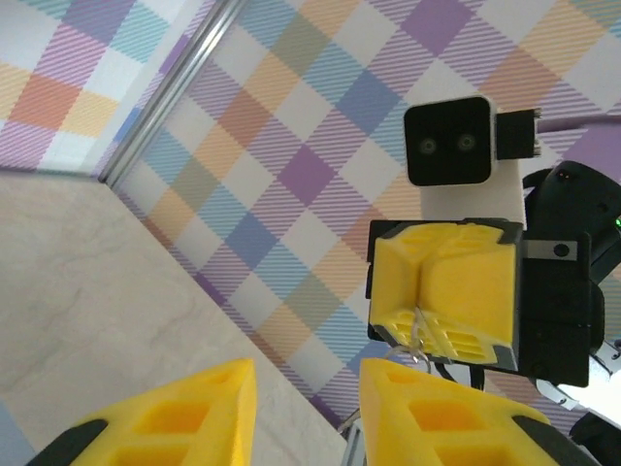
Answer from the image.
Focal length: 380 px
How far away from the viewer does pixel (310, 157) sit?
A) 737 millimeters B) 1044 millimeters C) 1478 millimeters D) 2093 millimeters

A)

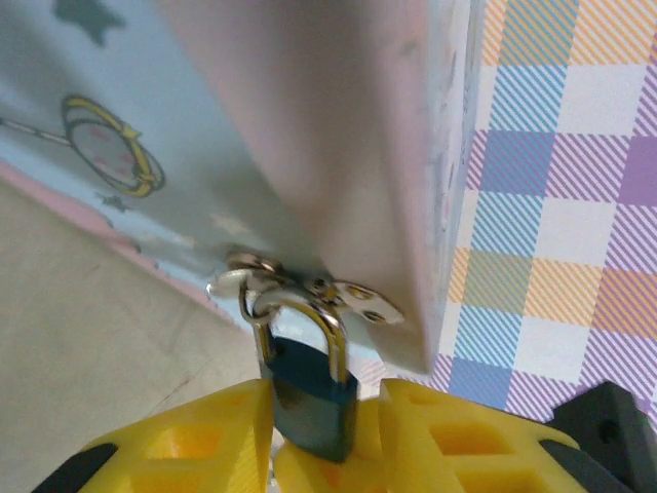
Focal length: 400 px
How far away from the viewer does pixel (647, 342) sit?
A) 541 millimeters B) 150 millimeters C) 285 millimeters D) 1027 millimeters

A)

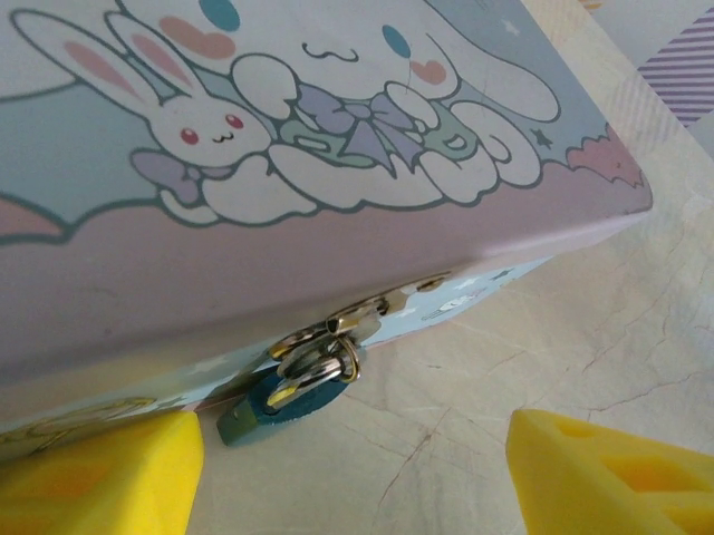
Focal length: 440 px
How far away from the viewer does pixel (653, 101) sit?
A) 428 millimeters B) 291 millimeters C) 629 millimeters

A)

